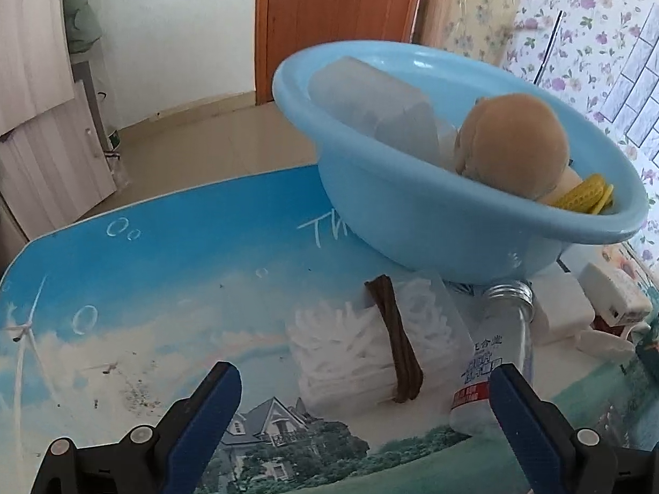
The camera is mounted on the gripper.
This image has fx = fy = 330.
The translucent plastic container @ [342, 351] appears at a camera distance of 13.8 cm.
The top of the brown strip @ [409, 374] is 3.5 cm above the work surface.
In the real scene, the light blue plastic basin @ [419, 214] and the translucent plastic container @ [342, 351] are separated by 6.8 cm, point to point.
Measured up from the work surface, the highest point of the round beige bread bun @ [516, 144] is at 12.3 cm.
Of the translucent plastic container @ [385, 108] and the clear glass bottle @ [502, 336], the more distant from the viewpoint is the clear glass bottle.
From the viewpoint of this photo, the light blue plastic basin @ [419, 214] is 14.2 cm away.
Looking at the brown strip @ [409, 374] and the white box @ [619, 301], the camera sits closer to the brown strip.
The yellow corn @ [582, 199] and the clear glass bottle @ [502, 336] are 8.9 cm apart.
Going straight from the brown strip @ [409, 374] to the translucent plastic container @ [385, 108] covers 10.6 cm.
